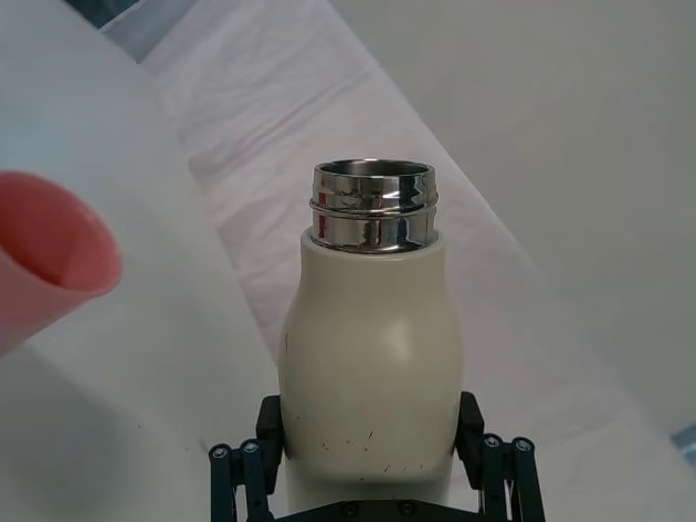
[request] What is the distance between the camera and the cup lid at <40, 253>?
A. 8.7 inches
B. 14.2 inches
[reply] A. 8.7 inches
[request] What is the distance between the camera and the surface at <607, 87>?
A. 19.0 inches
B. 29.9 inches
[reply] B. 29.9 inches
[request] What is the distance between the camera and the thermos at <372, 371>?
A. 5.3 inches
B. 1.9 inches
C. 3.2 inches
[reply] A. 5.3 inches
[request] What is the distance between the camera and the surface at <390, 121>?
A. 23.9 inches
B. 46.6 inches
C. 12.3 inches
D. 6.3 inches
[reply] A. 23.9 inches
[request] What is the distance between the camera and the surface at <389, 436>?
A. 5.5 inches
B. 2.5 inches
C. 12.1 inches
[reply] A. 5.5 inches
